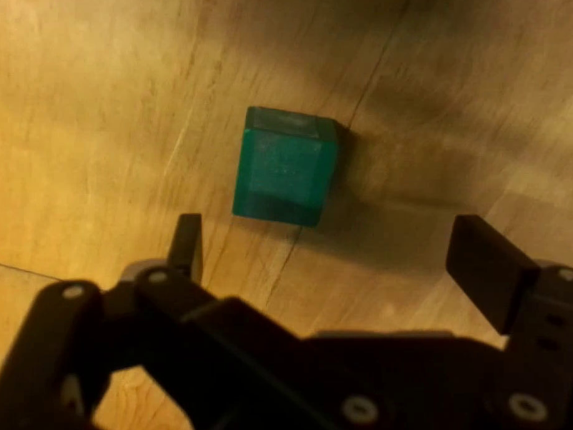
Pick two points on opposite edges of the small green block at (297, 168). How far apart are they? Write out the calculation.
Physical span ≈ 3.4 cm
Opposite edges: (240, 159), (331, 174)
Apparent span = √((331 - 240)² + (174 - 159)²) = 92 px
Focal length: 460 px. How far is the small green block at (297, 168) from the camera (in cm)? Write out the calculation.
Distance = focal length × physical span / apparent span = 460 × 3.4 / 92 = 17.0 cm
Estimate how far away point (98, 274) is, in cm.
24.8
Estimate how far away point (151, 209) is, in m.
0.23
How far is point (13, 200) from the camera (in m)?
0.23
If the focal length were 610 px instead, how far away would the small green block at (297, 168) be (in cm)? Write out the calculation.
Distance = focal length × physical span / apparent span = 610 × 3.4 / 92 = 22.5 cm
